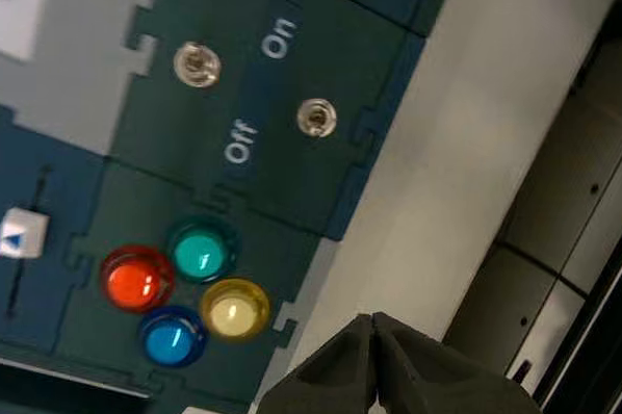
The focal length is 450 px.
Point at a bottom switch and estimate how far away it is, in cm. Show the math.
Pixel: (316, 117)
Edge pixels: (296, 118), (336, 118)
Size in the image = 336 - 296 = 40 px
True size: about 1.8 cm
Distance from the camera = focal length * true size / size in the image = 450 * 1.8 / 40 = 20.2 cm
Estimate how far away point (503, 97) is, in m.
0.299
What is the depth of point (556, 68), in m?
0.298
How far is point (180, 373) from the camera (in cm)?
23.1
